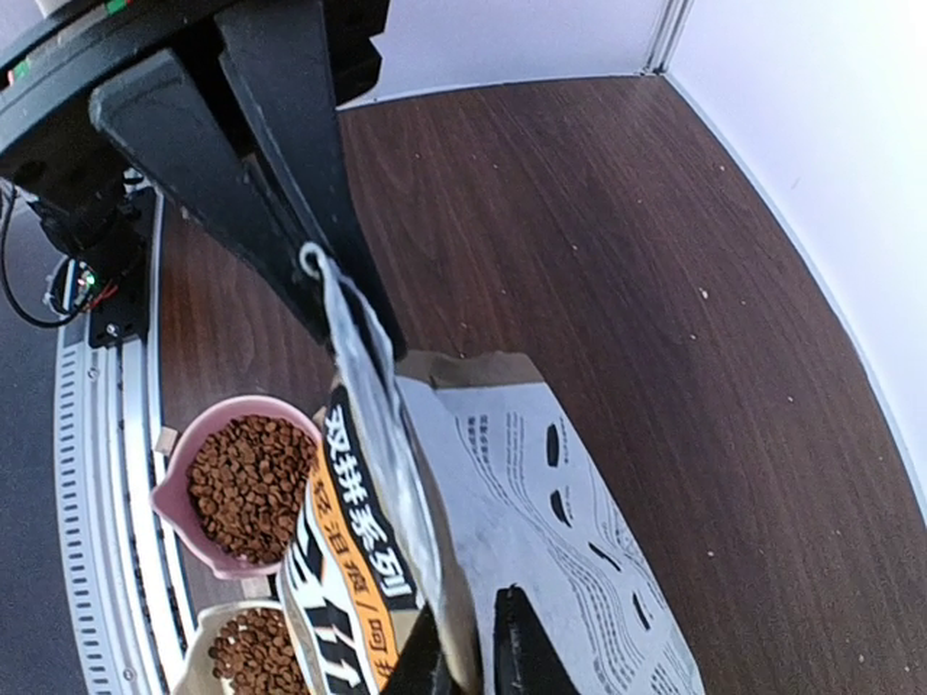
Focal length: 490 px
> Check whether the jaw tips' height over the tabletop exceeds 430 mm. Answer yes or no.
No.
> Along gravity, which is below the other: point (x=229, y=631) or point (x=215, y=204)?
point (x=229, y=631)
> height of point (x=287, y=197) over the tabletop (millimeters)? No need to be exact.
309
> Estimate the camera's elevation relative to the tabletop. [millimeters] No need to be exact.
376
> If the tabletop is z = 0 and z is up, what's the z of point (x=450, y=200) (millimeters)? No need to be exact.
0
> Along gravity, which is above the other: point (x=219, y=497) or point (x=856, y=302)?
point (x=219, y=497)
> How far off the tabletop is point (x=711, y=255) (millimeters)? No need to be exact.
0
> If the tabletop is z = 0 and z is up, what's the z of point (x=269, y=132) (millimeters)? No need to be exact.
318
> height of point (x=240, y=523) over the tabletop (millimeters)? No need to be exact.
45
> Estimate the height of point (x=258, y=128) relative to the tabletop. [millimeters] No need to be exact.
319
